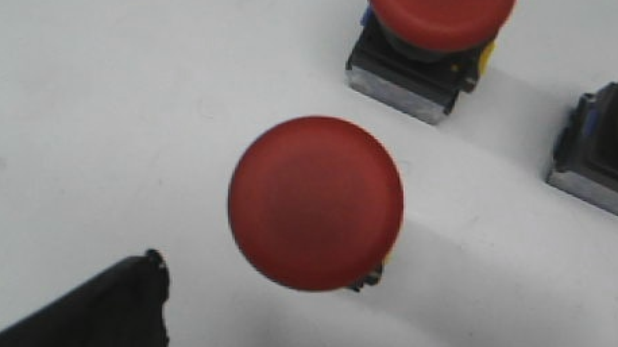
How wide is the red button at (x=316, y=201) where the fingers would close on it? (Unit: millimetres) 38 mm
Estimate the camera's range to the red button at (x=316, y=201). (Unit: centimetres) 14.4 cm
